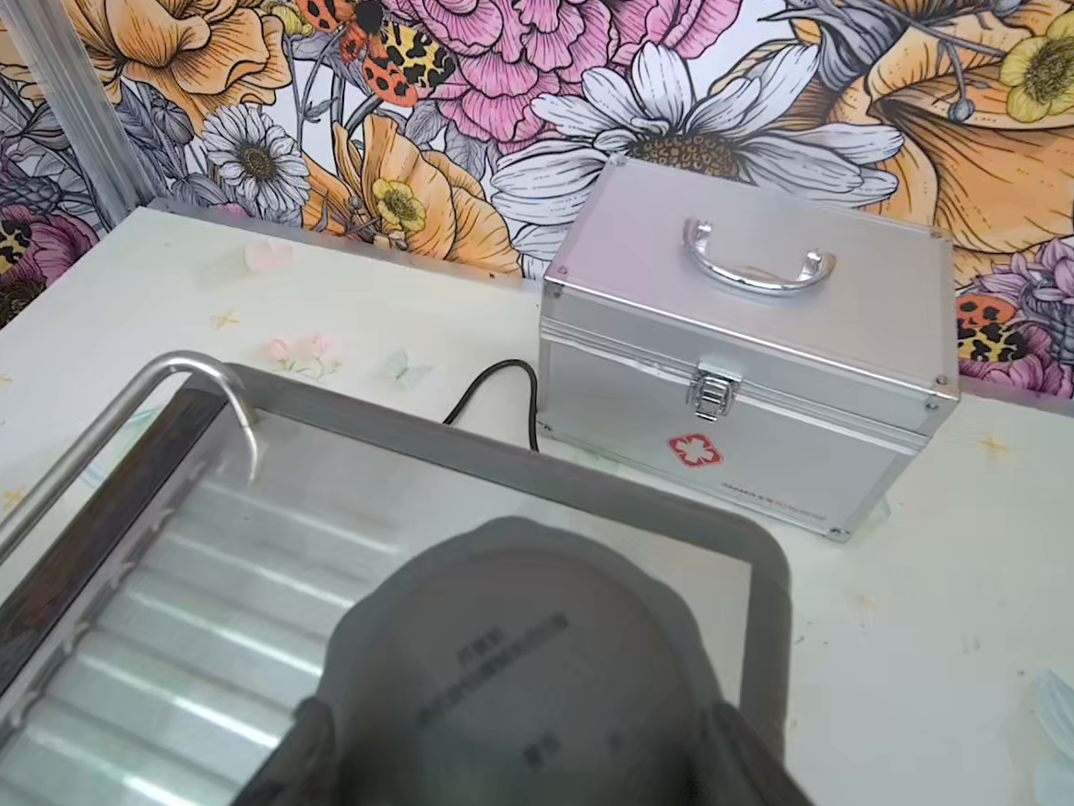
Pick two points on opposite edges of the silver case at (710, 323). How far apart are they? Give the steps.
Physical size ≈ 25.5 cm
Opposite edges: (550, 266), (951, 409)
Apparent size = √((951 - 550)² + (409 - 266)²) = 426 px
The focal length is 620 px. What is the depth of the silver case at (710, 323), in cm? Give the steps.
Distance from the camera = focal length · physical size / apparent size = 620 · 25.5 / 426 = 37.1 cm
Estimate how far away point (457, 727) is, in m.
0.092
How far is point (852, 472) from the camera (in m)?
0.420
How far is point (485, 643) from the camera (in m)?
0.102
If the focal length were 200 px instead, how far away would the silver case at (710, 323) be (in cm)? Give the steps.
Distance from the camera = focal length · physical size / apparent size = 200 · 25.5 / 426 = 12.0 cm
